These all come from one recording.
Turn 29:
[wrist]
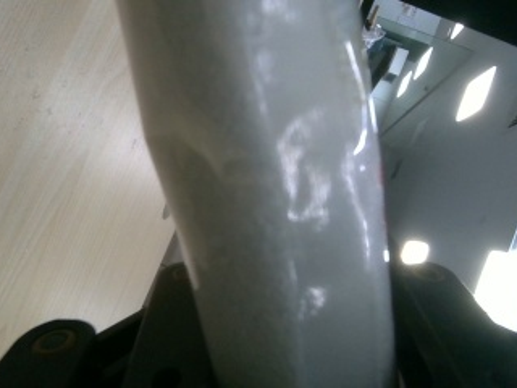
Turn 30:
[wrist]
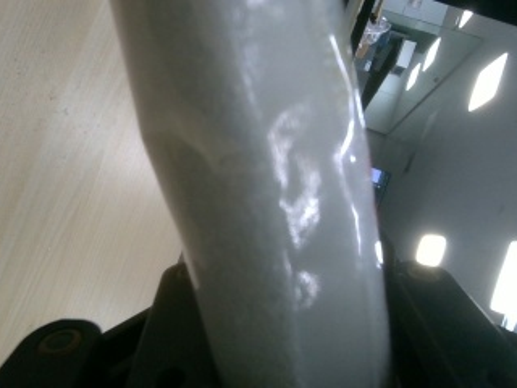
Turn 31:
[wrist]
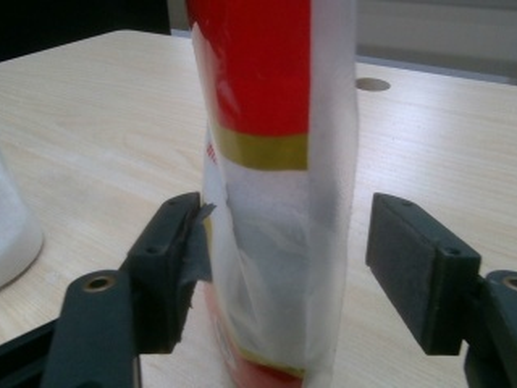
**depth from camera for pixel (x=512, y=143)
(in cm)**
33 cm

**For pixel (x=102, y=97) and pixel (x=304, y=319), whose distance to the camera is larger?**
pixel (x=102, y=97)

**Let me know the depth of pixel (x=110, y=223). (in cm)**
25 cm

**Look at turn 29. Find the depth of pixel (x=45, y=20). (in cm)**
19 cm

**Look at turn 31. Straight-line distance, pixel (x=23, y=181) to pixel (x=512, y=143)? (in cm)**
44 cm

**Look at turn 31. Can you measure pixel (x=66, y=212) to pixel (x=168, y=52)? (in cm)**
39 cm

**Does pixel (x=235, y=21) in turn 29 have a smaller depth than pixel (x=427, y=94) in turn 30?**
yes

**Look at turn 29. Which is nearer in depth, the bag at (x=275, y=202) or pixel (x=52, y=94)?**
the bag at (x=275, y=202)

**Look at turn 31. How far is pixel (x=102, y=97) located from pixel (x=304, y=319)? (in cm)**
42 cm

